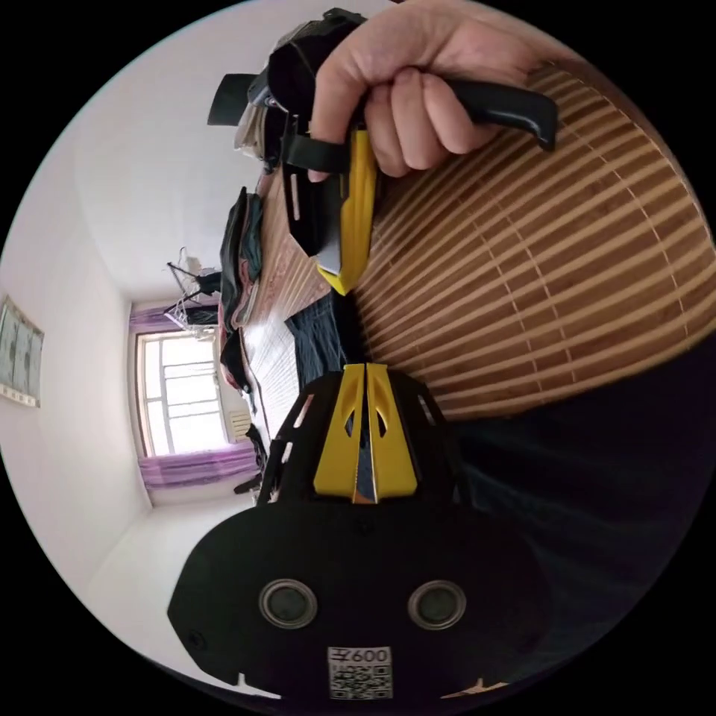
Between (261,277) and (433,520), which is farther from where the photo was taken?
(261,277)

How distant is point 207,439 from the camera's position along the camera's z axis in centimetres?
351.2

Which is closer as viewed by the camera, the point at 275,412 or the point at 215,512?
the point at 275,412

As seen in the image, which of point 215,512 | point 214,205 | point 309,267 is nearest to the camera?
point 309,267

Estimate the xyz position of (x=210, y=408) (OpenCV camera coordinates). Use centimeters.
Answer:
(-321.5, 88.8, 368.7)

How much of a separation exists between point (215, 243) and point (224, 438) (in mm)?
3719

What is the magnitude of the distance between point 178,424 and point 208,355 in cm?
159.3

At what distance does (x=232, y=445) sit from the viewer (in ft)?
11.999

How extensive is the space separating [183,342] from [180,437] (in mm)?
1976

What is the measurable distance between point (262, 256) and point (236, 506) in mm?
4349

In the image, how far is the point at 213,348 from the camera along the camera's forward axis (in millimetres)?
3874

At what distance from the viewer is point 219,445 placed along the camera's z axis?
3.616 metres

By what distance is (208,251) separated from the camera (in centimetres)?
254.7

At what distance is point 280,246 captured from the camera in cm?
35.3

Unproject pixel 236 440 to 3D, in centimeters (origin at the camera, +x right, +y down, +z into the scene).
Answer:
(-272.8, 158.5, 385.1)

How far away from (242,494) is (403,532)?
4866mm

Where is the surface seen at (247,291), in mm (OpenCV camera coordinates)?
(-368, -235, 583)

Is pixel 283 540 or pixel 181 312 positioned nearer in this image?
pixel 283 540

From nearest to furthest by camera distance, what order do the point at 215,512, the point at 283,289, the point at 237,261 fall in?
1. the point at 283,289
2. the point at 237,261
3. the point at 215,512

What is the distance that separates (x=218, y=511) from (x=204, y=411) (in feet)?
6.638

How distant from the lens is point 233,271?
53.6cm

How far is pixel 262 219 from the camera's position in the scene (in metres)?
0.593

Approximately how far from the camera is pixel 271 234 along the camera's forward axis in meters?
0.427
